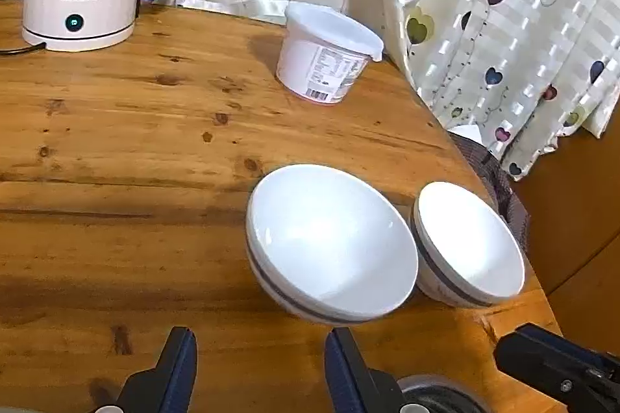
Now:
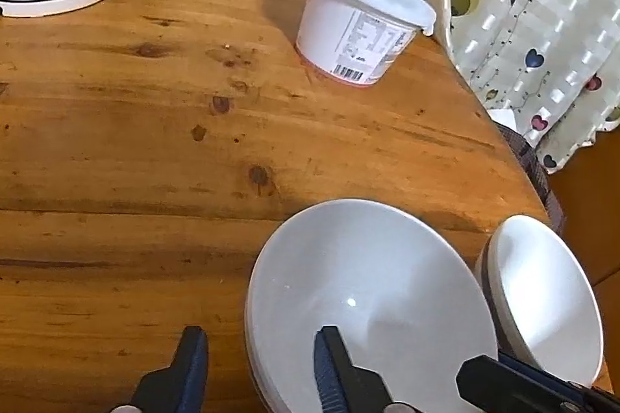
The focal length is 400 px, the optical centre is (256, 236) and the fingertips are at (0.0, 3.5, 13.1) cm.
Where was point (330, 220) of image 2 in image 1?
[297, 179]
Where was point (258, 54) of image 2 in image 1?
[248, 83]
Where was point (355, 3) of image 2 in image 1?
[318, 40]
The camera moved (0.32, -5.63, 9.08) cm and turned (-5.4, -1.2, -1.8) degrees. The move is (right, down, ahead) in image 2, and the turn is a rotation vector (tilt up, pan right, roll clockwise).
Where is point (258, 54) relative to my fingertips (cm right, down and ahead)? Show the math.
Match in image 1: (248, 83)
Lens distortion: too large to triangulate
Depth ≈ 31.8 cm
Right of the camera ≈ 0.2 cm
Down from the camera ≈ -15.7 cm
From the fingertips = (right, down, depth) - fingertips = (0.2, -15.7, 31.8) - (0.0, 3.5, 13.1) = (0.2, -19.2, 18.7) cm
Between the fingers? no
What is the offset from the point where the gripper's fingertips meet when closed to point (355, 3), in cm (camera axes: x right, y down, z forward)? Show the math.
Match in image 1: (318, 40)
Lens distortion: too large to triangulate
Depth ≈ 26.2 cm
Right of the camera ≈ 7.6 cm
Down from the camera ≈ -17.9 cm
From the fingertips = (right, down, depth) - fingertips = (7.6, -17.9, 26.2) - (0.0, 3.5, 13.1) = (7.6, -21.4, 13.1) cm
Between the fingers? no
